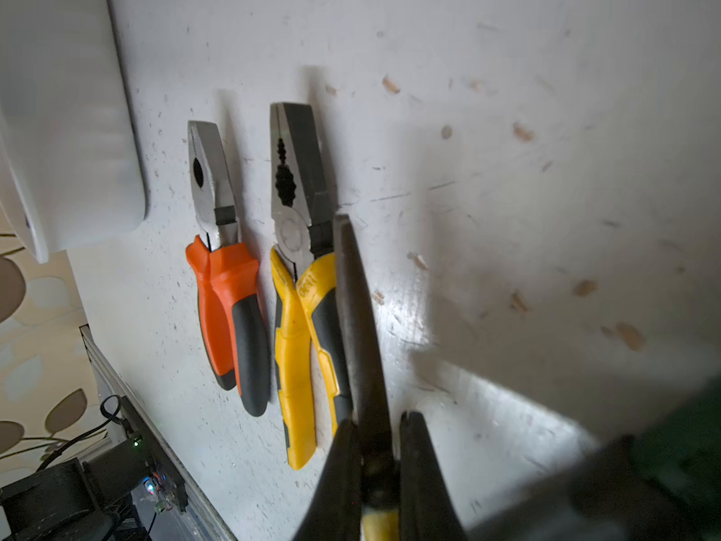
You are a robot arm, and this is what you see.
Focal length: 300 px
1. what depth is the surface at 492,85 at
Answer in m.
0.073 metres
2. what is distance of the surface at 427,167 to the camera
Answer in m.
0.089 metres
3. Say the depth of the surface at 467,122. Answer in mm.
78 millimetres
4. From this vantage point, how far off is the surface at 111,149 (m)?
0.211 metres
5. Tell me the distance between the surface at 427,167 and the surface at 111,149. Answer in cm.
22.9 centimetres
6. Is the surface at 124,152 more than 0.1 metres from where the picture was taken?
yes
